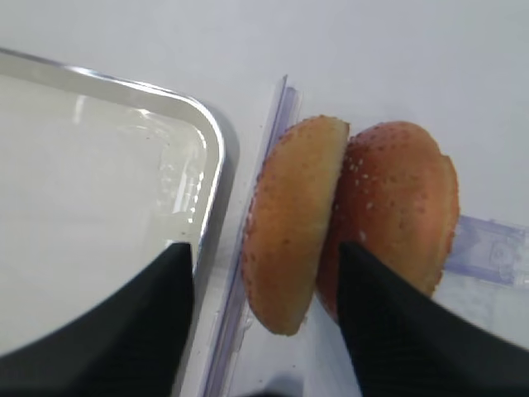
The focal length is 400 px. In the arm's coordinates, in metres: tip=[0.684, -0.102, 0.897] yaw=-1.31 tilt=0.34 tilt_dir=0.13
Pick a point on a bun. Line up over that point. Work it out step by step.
Bun: at (287, 222)
Going straight down, the gripper lands at: (264, 264)
Error right in the picture ≈ 0.007 m
Error up in the picture ≈ 0.013 m
Picture right, in the arm's axes = (cos(yaw), sin(yaw)) = (cos(-1.31), sin(-1.31)) = (0.258, -0.966)
Picture up, in the arm's axes = (-sin(yaw), cos(yaw)) = (0.966, 0.258)
Move = error right × picture right + error up × picture up = 0.007 × (0.258, -0.966) + 0.013 × (0.966, 0.258) = (0.014, -0.003) m
New position = tip + move = (0.684, -0.102) + (0.014, -0.003) = (0.698, -0.105) m
Distance to move = √(0.014² + (-0.003)²) = 0.014 m
Lined up to begin with (within 0.02 m)? 0.014 < 0.02, so yes
